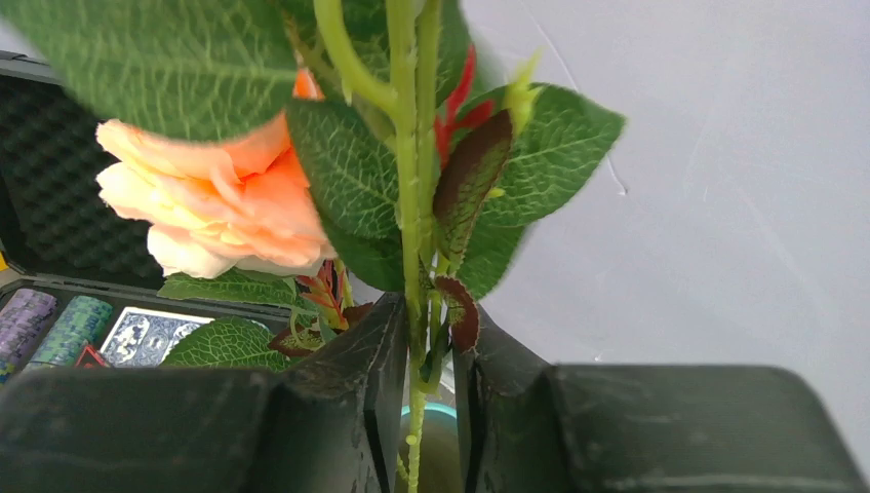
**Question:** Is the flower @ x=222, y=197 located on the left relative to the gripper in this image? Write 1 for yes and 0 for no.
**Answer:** 1

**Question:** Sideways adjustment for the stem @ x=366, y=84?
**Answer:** 11mm to the left.

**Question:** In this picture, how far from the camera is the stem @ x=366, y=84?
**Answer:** 89mm.

